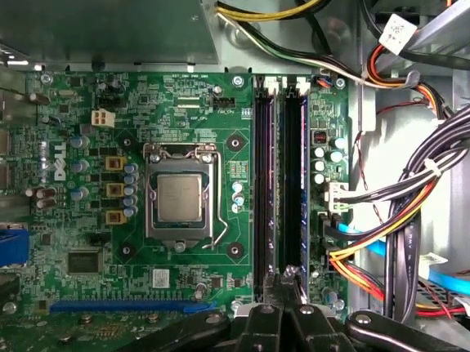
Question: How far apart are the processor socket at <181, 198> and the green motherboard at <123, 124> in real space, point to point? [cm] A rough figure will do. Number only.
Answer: 7

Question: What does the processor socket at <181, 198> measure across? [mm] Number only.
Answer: 30

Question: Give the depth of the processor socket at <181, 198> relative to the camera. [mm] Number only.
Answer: 220

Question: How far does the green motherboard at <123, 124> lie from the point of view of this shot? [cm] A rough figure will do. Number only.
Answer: 22

